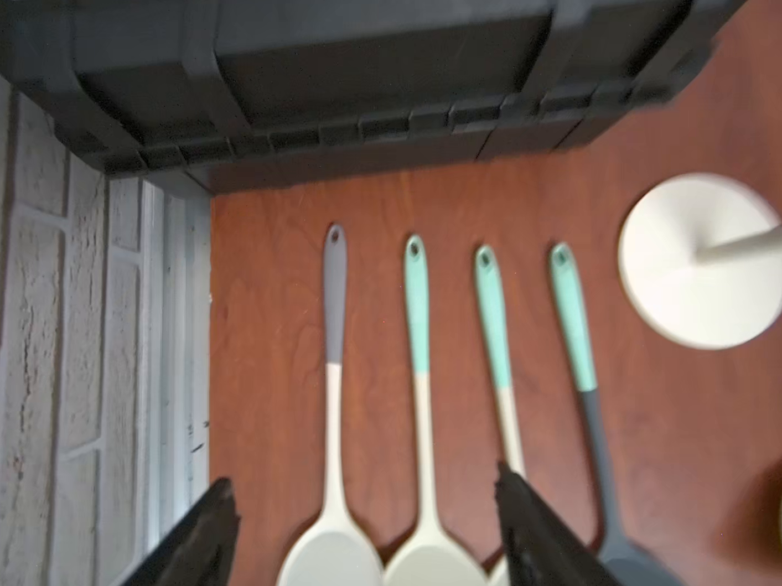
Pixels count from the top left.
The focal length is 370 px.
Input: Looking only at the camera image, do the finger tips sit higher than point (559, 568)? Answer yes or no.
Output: yes
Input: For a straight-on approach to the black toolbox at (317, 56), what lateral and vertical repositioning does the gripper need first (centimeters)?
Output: left: 2.7 cm, up: 9.6 cm
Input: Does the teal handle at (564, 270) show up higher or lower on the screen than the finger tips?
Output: higher
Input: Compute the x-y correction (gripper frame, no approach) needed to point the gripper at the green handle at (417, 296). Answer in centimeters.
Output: right: 4.2 cm, down: 7.6 cm
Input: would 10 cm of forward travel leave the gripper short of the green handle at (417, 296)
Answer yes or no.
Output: yes
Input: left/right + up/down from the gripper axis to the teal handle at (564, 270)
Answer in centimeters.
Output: right: 17.1 cm, down: 5.6 cm
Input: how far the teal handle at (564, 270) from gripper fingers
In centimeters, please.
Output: approx. 29.3 cm
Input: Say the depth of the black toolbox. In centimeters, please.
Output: approx. 19.4 cm
